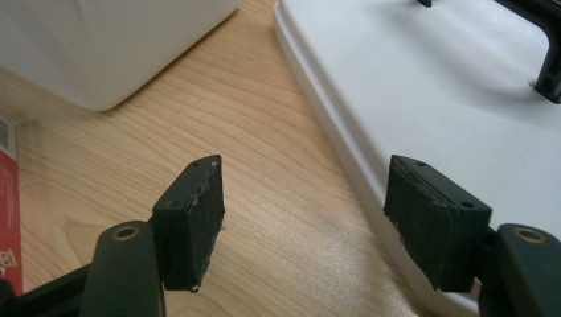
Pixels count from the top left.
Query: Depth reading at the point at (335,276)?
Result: About 11.9 centimetres.
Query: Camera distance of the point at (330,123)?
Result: Somewhere near 15.3 centimetres.
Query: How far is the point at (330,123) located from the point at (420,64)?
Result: Looks like 5.6 centimetres.
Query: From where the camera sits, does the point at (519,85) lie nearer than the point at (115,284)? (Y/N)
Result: N
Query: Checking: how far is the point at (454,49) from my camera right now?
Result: I'd say 15.4 centimetres.
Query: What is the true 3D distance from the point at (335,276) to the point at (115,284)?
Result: My estimate is 9.0 centimetres.
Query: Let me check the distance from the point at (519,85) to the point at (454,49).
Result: Estimated: 3.6 centimetres.
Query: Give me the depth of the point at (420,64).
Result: Close to 15.0 centimetres.
